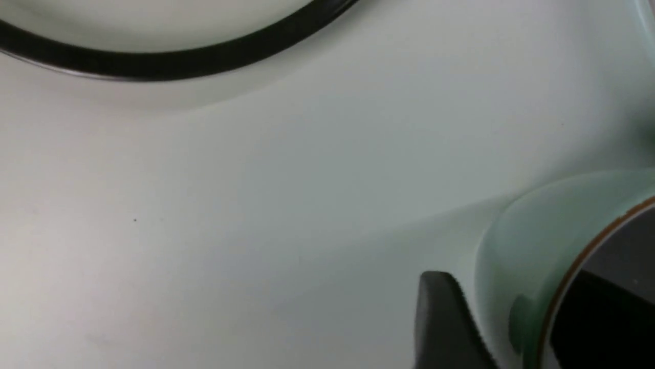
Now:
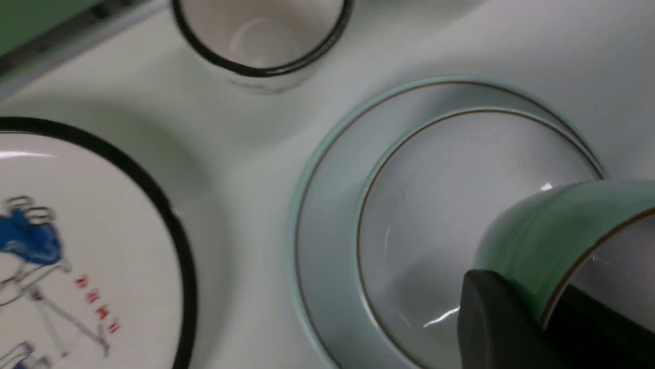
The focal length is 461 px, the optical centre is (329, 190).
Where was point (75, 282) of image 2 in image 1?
out of view
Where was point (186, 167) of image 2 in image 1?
out of view
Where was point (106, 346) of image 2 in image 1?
out of view
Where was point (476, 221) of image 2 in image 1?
out of view
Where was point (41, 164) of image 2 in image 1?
out of view
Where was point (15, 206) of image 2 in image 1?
out of view
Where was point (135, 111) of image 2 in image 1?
out of view
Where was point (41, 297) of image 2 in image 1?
out of view
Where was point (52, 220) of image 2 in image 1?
out of view
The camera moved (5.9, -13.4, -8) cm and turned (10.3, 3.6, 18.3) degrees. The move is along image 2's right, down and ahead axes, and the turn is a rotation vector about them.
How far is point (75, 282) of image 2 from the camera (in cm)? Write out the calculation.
In image 1: out of view, so can't triangulate
Estimated depth ≈ 22.6 cm
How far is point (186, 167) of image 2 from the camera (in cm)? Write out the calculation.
In image 1: out of view, so can't triangulate
Estimated depth ≈ 24.6 cm
